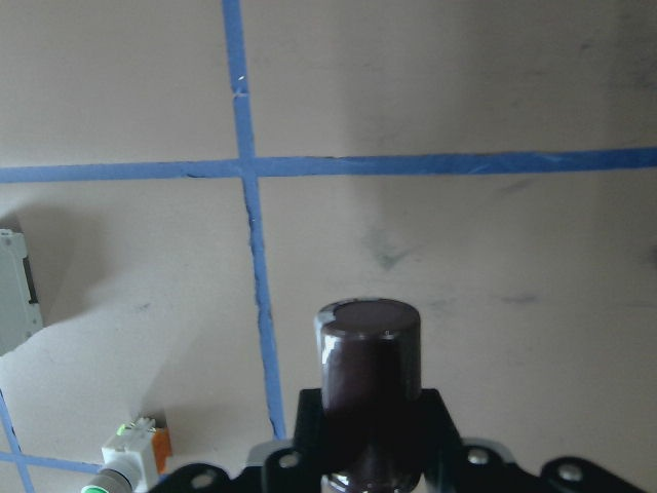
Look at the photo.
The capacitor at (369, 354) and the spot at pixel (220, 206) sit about 18.5cm from each other.
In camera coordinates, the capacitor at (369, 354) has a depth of 12.2cm.
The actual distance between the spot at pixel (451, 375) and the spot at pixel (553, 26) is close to 19.4cm.
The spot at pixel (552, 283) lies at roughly 25.5cm from the camera.
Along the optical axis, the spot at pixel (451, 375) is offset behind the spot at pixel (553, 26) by 6.8cm.
